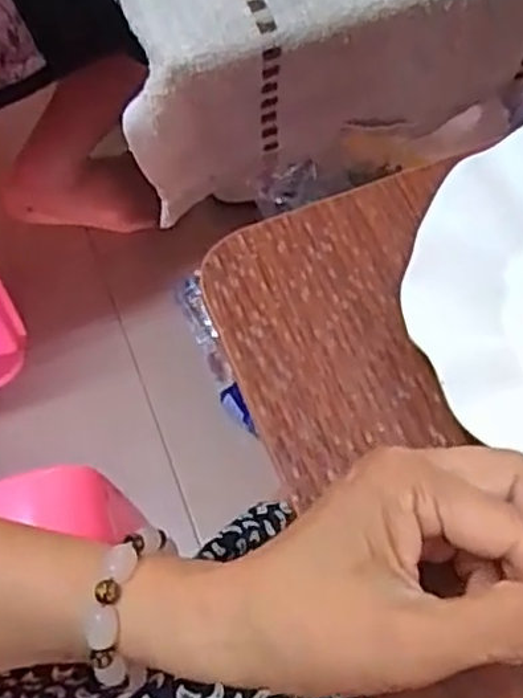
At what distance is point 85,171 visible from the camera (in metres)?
0.890

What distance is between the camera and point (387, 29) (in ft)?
1.565

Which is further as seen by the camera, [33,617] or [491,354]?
[491,354]

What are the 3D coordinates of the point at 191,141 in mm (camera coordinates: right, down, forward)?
(-44, -131, 496)

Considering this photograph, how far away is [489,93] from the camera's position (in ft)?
1.892

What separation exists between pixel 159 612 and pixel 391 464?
0.090 metres

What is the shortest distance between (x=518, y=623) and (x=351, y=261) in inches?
7.15

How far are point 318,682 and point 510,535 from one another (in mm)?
74

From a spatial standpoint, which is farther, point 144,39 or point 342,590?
point 144,39

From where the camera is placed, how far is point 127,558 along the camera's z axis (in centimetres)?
27.6

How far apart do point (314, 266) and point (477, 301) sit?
7.4 cm

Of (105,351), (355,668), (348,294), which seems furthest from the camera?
(105,351)

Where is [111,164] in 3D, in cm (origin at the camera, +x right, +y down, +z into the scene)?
(-16.8, -20.8, 89.2)

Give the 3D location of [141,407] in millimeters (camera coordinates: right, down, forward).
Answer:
(-136, 65, 910)

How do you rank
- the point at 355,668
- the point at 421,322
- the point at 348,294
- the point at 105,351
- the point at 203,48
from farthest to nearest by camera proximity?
1. the point at 105,351
2. the point at 203,48
3. the point at 348,294
4. the point at 421,322
5. the point at 355,668

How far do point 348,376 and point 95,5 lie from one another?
44.4 centimetres

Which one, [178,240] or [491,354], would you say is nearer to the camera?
[491,354]

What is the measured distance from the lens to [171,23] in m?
0.455

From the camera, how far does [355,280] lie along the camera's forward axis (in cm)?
36.0

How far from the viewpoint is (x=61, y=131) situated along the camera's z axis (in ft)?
2.745

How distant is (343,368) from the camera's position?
0.346 meters

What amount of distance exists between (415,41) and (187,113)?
0.504 feet

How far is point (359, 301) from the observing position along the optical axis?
1.177ft
